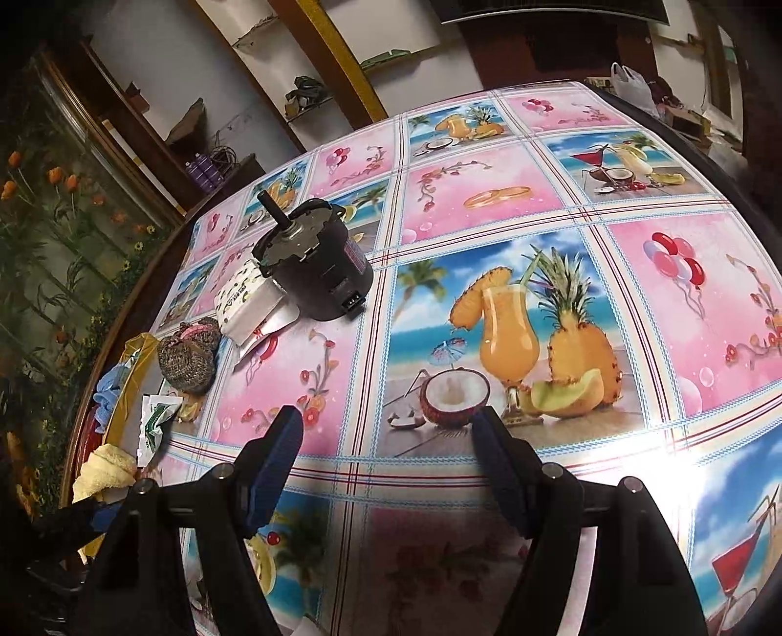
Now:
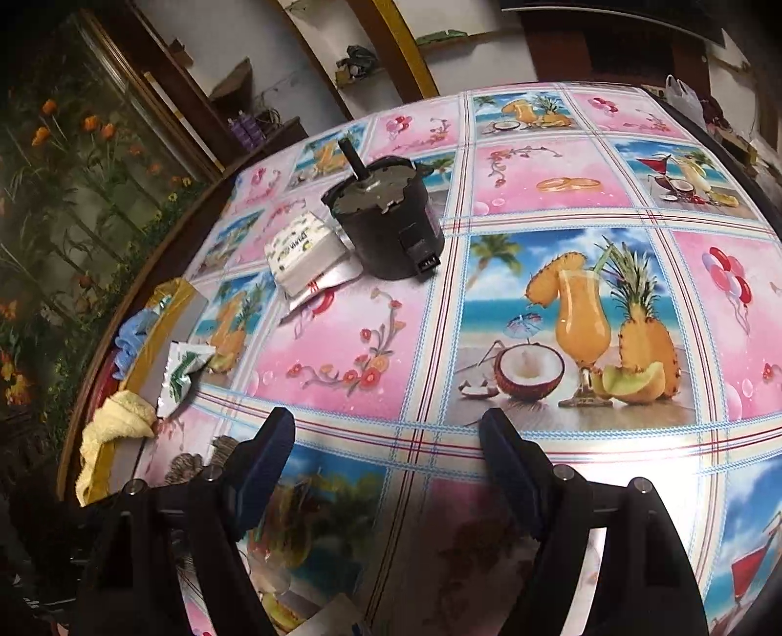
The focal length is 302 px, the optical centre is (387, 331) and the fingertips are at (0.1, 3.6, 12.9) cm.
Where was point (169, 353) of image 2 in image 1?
[142, 406]
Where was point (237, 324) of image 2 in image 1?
[199, 374]
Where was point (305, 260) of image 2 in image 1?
[246, 311]
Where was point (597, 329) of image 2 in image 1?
[524, 344]
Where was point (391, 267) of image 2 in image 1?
[322, 308]
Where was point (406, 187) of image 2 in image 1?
[321, 231]
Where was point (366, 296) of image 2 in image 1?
[304, 338]
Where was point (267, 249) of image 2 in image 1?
[216, 301]
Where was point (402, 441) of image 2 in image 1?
[341, 475]
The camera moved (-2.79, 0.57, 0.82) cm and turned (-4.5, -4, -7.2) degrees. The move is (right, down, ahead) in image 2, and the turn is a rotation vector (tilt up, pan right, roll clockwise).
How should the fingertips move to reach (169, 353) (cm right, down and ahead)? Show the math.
Same point in image 1: (142, 406)
Lens distortion: too large to triangulate
Depth by eye ≈ 24.8 cm
Right of the camera ≈ -22.2 cm
Down from the camera ≈ 2.3 cm
From the fingertips = (right, down, depth) − fingertips = (-22.2, 2.3, 24.8) − (0.1, 3.6, 12.9) = (-22.3, -1.3, 11.9) cm
Between the fingers? no
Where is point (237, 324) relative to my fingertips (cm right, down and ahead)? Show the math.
Same point in image 1: (199, 374)
Lens distortion: too large to triangulate
Depth by eye ≈ 25.0 cm
Right of the camera ≈ -13.6 cm
Down from the camera ≈ -0.6 cm
From the fingertips = (right, down, depth) − fingertips = (-13.6, -0.6, 25.0) − (0.1, 3.6, 12.9) = (-13.7, -4.2, 12.1) cm
Between the fingers? no
